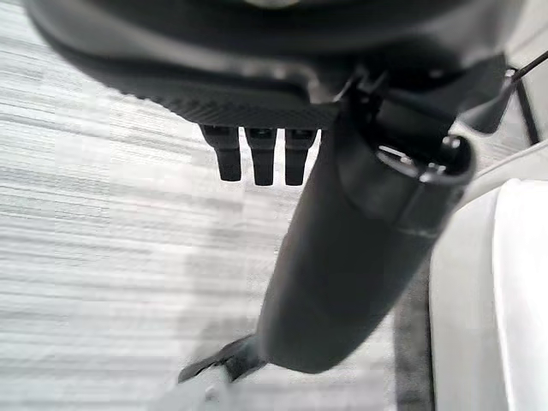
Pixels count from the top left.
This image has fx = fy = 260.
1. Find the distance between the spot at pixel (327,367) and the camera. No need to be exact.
Its depth is about 4 in.
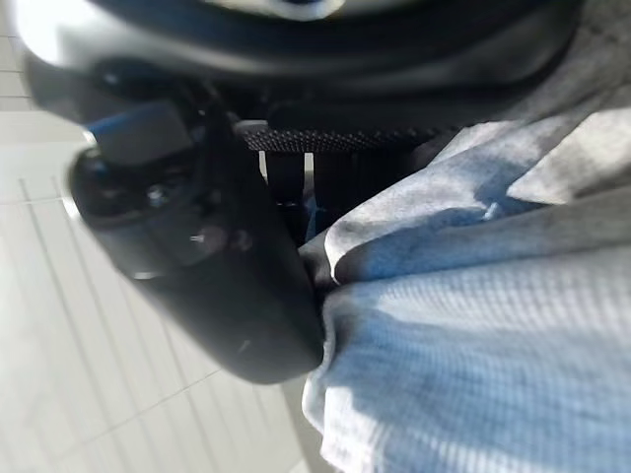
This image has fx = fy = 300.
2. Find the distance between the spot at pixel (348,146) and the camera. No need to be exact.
Its depth is about 3 in.
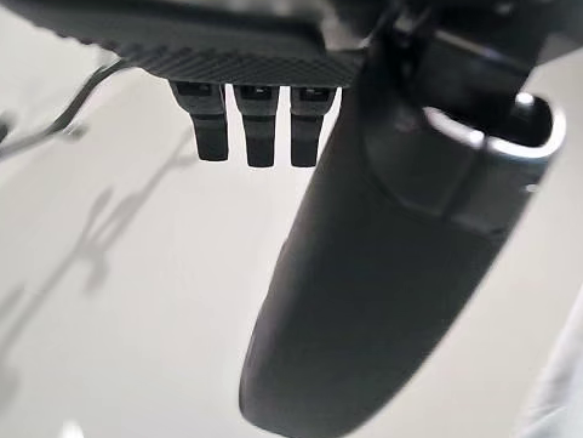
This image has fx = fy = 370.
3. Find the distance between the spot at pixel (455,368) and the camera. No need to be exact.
Its depth is about 19 in.
